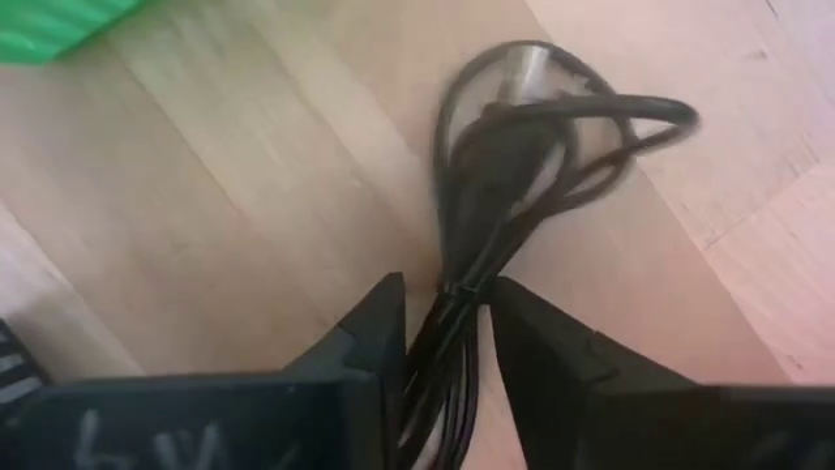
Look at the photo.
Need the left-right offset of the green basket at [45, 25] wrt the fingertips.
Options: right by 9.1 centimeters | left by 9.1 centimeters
left by 9.1 centimeters

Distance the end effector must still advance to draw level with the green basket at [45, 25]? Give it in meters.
0.006 meters

